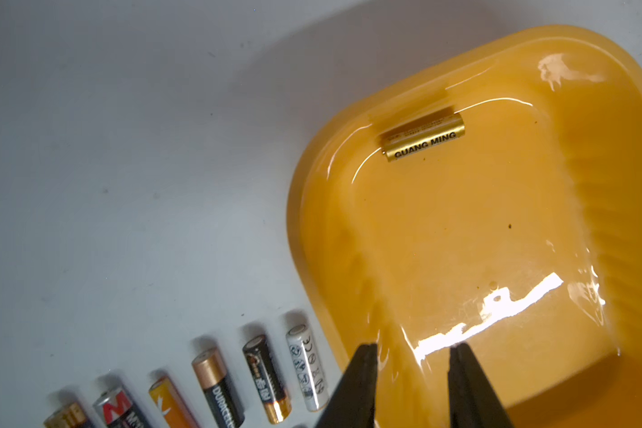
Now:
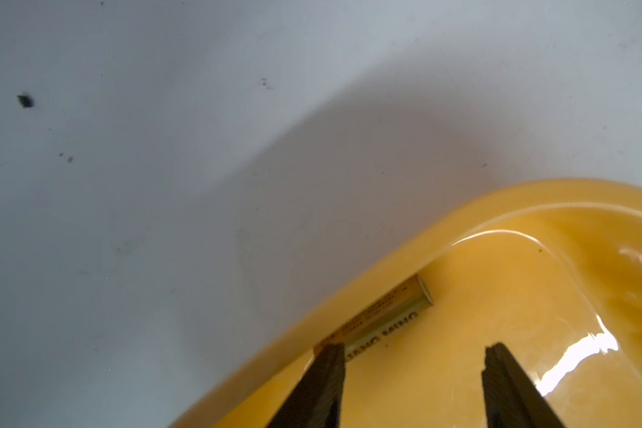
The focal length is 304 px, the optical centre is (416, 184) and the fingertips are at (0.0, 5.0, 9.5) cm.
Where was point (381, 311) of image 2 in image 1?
[433, 126]
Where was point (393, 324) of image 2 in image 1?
[438, 136]
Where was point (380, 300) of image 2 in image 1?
[429, 116]
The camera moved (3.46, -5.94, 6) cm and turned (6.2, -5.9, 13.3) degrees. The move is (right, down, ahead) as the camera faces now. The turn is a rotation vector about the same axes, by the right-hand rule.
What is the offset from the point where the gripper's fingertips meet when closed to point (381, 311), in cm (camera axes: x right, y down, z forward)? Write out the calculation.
In image 1: (433, 126)
Lens distortion: small
With the camera's turn undone = (433, 126) rotated by (-6.2, 5.9, -13.3) degrees = (454, 153)
Disparity in y = 153 - 311 = -158 px
Pixels from centre = 153 - 184 = -31 px
Depth = (focal length · move down - pixels from centre · move ahead) / disparity = (304 · (-5.94) - (-31) · 6) / (-158) = (-1805.76 - (-186)) / (-158) = -1619.76 / (-158) = 10.3 cm
Right of the camera ≈ -1.2 cm
Down from the camera ≈ 4.0 cm
From the fingertips = (right, down, depth) - fingertips = (-1.2, 4.0, 10.3) - (0.0, 5.0, 9.5) = (-1.2, -1.0, 0.8) cm
Between the fingers? maybe
